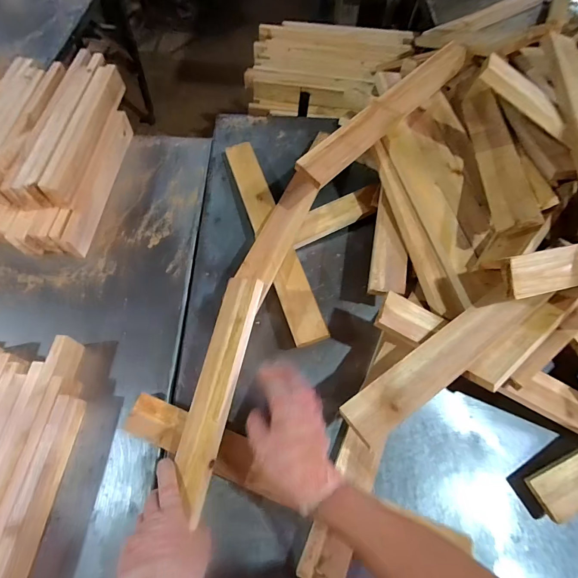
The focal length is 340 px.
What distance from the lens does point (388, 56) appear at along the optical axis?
123.3 centimetres

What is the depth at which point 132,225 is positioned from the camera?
0.728 m

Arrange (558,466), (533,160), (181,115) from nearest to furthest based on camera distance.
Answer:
(558,466) < (533,160) < (181,115)

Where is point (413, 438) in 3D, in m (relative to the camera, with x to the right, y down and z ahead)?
(0.203, 0.244, 0.561)

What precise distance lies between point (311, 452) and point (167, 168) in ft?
2.284

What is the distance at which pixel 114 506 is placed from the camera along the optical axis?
50.3cm

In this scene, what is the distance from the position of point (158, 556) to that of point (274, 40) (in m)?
1.426

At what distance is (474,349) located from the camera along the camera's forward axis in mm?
496

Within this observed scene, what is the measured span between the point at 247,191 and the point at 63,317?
43.1 centimetres

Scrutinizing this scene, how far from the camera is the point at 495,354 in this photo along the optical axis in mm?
492

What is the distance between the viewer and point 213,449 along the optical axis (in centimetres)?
46.2

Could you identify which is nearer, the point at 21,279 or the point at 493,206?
the point at 493,206

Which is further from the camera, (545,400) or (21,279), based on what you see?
(21,279)

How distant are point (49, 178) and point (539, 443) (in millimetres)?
966

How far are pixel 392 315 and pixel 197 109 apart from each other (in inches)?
83.03

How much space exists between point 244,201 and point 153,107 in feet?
5.474

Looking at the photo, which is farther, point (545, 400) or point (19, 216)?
point (19, 216)

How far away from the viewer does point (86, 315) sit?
639 millimetres

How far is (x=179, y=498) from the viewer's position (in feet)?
1.453

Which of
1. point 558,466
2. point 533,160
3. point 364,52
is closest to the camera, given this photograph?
point 558,466

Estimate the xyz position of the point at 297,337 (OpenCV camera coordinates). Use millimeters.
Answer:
(14, 81, 573)

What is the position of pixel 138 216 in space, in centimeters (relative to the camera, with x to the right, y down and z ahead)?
(-32.4, -15.7, 74.1)

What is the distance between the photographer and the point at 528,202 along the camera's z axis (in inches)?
21.24
